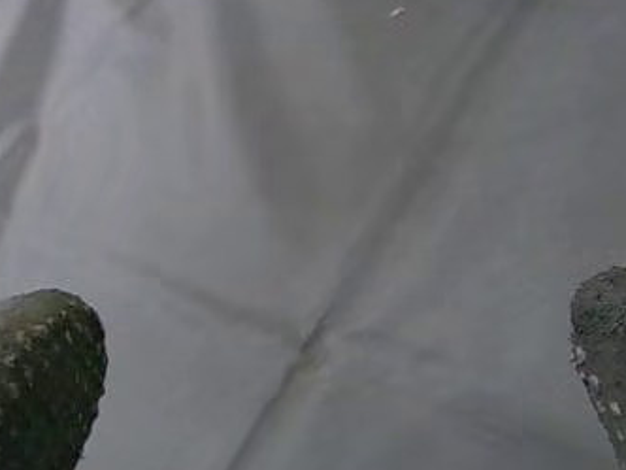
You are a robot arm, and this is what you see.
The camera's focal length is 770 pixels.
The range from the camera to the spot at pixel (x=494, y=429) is 14.2 cm.
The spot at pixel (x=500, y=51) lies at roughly 19.5 cm from the camera.
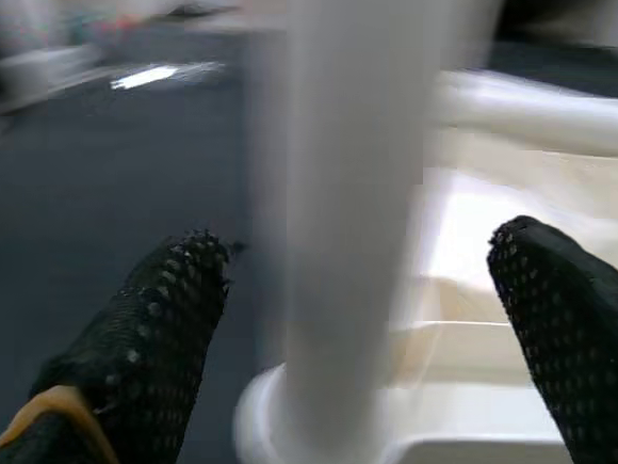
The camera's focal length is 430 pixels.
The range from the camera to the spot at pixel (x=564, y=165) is 30.4 cm.
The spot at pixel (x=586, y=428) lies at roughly 6.5 cm from the camera.
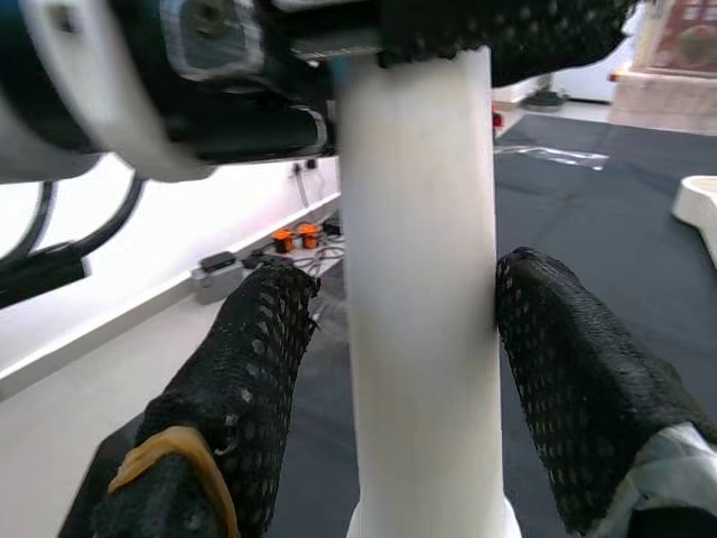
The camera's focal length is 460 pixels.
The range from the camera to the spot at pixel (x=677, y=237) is 44.0 cm.
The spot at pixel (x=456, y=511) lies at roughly 9.8 cm from the camera.
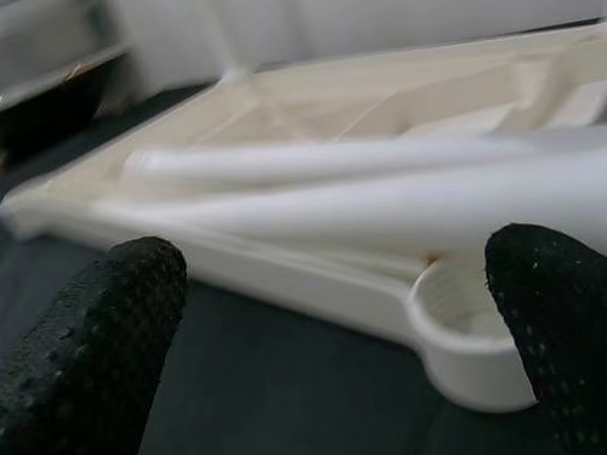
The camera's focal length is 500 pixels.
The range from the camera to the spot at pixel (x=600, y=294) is 6.9 cm.
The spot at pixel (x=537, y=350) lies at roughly 8.3 cm from the camera.
